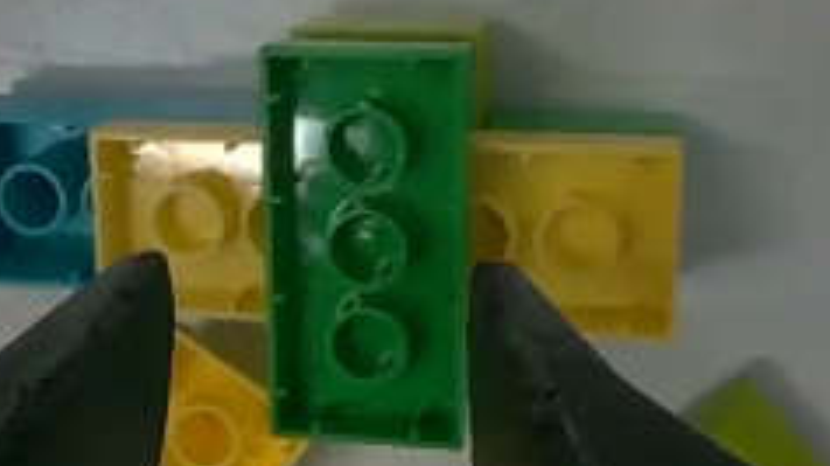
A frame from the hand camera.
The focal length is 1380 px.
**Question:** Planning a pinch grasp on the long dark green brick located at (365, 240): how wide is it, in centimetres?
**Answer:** Looks like 3.1 centimetres.

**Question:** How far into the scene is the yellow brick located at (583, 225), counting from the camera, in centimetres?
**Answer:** Roughly 22.0 centimetres.

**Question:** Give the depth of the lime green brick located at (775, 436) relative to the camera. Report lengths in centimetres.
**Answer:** About 24.6 centimetres.

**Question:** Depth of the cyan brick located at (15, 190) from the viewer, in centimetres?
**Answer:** It's 24.6 centimetres away.

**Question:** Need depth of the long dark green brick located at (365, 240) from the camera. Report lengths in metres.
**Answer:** Its depth is about 0.217 metres.

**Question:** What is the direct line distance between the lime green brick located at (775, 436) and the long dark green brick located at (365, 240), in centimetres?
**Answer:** Close to 8.8 centimetres.

